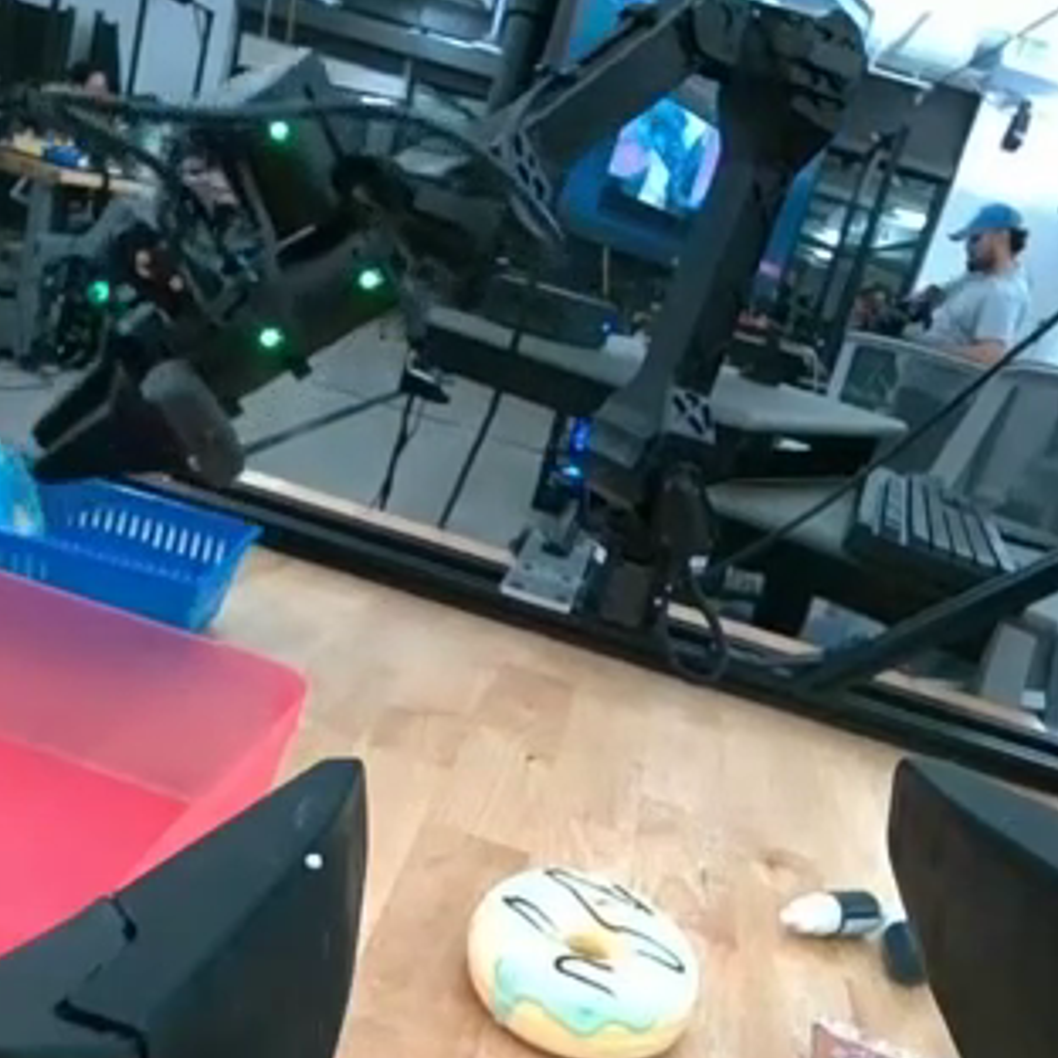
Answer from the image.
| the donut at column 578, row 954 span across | 7.8 cm |
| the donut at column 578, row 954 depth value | 37.3 cm |
